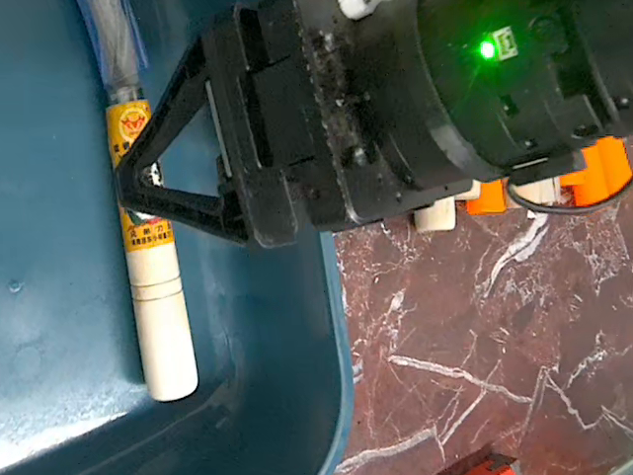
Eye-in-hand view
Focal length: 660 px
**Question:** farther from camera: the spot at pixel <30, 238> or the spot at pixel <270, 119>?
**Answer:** the spot at pixel <30, 238>

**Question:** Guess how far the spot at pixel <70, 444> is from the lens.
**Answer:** about 29.0 cm

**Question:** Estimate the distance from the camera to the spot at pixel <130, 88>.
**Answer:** about 28.8 cm

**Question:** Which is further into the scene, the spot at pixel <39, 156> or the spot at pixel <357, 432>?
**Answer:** the spot at pixel <357, 432>

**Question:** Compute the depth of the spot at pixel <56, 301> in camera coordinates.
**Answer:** about 28.4 cm

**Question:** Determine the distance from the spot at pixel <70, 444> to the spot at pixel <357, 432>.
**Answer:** about 18.0 cm

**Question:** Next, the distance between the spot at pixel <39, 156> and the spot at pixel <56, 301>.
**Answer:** about 6.1 cm

